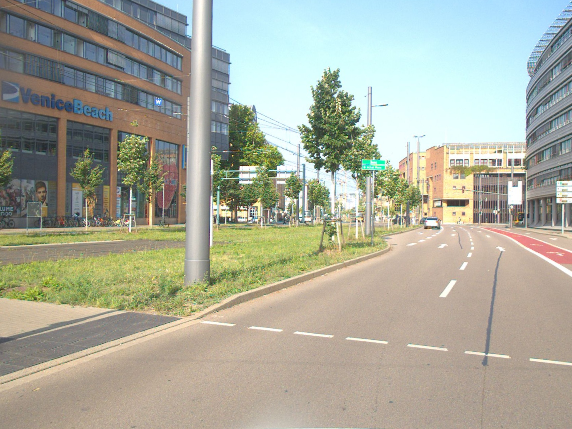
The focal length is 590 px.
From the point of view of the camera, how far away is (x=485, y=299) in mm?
10787

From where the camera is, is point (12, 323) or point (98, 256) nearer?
point (12, 323)

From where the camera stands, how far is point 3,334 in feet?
22.6

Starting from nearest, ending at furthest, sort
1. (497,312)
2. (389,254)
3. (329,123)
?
(497,312)
(329,123)
(389,254)

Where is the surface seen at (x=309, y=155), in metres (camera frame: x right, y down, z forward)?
(0.82, -1.93, 20.11)

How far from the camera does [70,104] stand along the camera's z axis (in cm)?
6053

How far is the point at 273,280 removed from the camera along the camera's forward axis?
1187cm

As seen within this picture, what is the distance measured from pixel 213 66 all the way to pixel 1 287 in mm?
5379

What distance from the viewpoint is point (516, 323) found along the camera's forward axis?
27.6 ft

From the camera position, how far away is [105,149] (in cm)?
6589

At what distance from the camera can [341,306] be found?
9524 millimetres

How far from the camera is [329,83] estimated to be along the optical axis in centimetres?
2025

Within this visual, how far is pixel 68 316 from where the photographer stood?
7973 millimetres

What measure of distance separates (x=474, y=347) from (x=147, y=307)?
470cm

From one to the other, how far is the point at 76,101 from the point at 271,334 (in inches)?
2336

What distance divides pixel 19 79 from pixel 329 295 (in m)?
53.3

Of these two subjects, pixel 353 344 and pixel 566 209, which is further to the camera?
pixel 566 209

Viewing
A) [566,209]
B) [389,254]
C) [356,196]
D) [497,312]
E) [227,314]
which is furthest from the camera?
[566,209]

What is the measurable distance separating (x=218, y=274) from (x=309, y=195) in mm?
66862

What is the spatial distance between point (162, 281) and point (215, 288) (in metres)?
1.16

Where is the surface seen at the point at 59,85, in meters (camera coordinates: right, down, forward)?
(-22.75, -12.39, 59.41)

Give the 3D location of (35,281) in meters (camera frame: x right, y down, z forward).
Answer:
(-4.97, 1.25, 11.74)

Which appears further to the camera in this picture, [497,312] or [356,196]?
[356,196]
